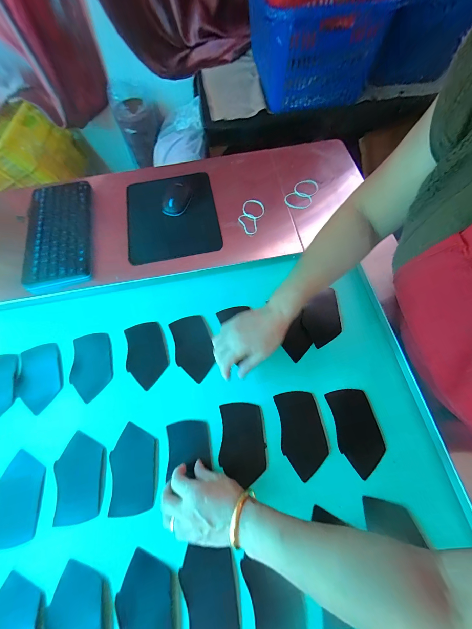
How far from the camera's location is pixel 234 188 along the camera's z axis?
0.616 m

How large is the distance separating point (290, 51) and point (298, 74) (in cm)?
7.4

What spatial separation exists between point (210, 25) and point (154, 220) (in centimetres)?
115.7

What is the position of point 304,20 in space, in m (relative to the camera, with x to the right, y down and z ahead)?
(0.183, -0.789, 0.659)

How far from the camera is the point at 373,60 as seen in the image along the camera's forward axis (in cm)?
78.3

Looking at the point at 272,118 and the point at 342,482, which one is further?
the point at 272,118

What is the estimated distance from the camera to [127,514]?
1.269 feet

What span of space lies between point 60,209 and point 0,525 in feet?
2.020

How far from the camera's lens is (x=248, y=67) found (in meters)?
1.008

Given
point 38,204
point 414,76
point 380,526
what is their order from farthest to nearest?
point 414,76
point 38,204
point 380,526

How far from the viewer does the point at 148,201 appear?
564 millimetres

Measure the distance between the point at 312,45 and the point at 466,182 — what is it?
0.854 metres

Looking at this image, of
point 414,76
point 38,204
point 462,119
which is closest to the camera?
point 462,119

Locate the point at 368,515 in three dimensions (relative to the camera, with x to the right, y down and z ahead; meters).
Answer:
(0.199, 0.300, 0.367)

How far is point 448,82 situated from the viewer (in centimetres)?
20.4

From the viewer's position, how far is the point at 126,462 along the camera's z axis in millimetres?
417

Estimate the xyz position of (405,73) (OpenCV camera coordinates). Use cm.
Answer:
(58.8, -83.4, 85.2)

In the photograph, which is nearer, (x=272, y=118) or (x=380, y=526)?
(x=380, y=526)

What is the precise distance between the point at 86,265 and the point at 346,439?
608 mm

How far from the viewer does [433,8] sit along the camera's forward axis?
701mm

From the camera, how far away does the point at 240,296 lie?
559 millimetres

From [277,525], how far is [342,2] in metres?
1.150

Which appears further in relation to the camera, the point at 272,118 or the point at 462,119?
the point at 272,118
